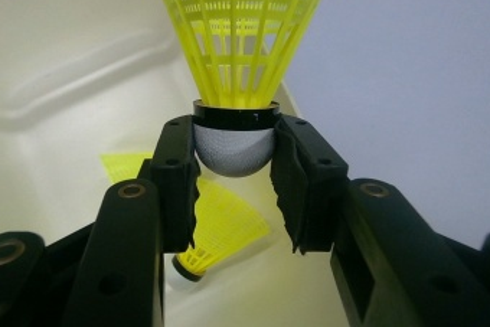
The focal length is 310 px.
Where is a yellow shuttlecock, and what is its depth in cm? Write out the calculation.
Pixel: (231, 224)
Edge pixels: (174, 264), (239, 199)
Apparent size = sqrt((239 - 174)^2 + (264 - 199)^2) = 92 px
Physical size: about 6.9 cm
Distance = focal length * physical size / apparent size = 310 * 6.9 / 92 = 23.2 cm
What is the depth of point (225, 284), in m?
0.247
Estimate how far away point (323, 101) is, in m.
0.272
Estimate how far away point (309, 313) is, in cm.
24.7
